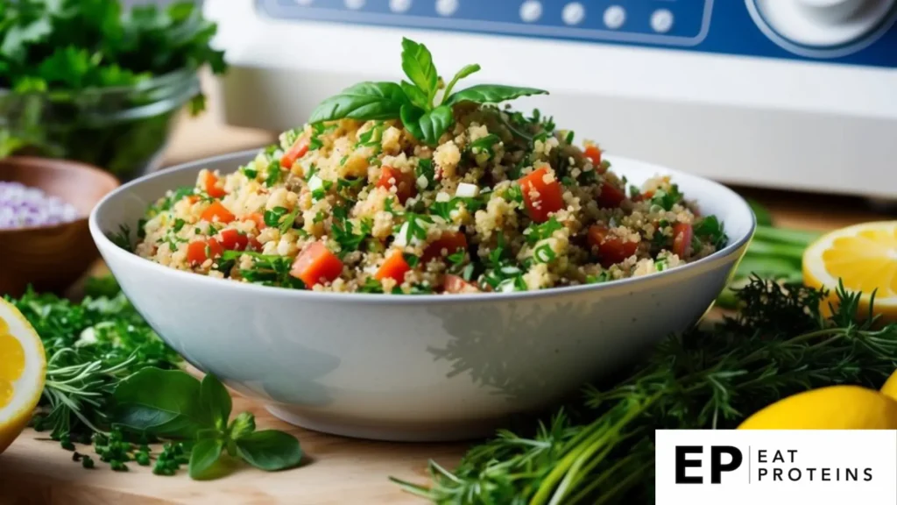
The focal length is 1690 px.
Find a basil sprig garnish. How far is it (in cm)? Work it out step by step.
Position in the image: (414, 96)
Edge pixels: (312, 112), (546, 91)
Apparent span = √((546 - 312)² + (112 - 91)²) = 235 px
Real span ≈ 8.8 cm
Depth = focal length × real span / apparent span = 1690 × 8.8 / 235 = 63.3 cm
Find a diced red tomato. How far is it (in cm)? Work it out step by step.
Position in the image: (610, 245)
Edge pixels: (589, 233), (629, 256)
Apparent span = √((629 - 589)² + (256 - 233)²) = 46 px
Real span ≈ 1.7 cm
Depth = focal length × real span / apparent span = 1690 × 1.7 / 46 = 62.5 cm
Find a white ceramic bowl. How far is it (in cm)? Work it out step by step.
Position in the image: (413, 335)
Edge pixels: (152, 326), (713, 299)
Apparent span = √((713 - 152)² + (326 - 299)²) = 562 px
Real span ≈ 19.6 cm
Depth = focal length × real span / apparent span = 1690 × 19.6 / 562 = 58.9 cm
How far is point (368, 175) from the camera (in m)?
0.626
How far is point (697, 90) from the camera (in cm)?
87.8
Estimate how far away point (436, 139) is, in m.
0.620
